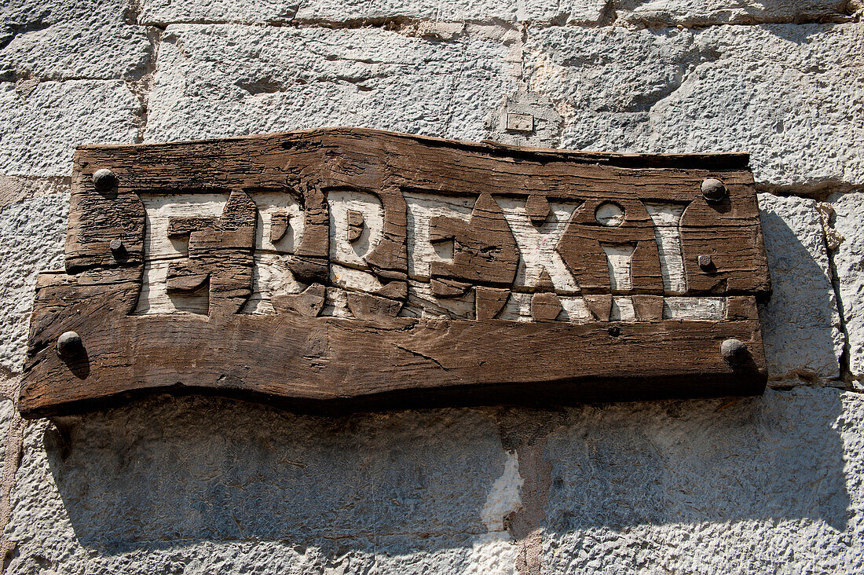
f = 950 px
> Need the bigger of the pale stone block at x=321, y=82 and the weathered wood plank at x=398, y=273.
weathered wood plank
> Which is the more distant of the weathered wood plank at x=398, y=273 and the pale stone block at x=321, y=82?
pale stone block
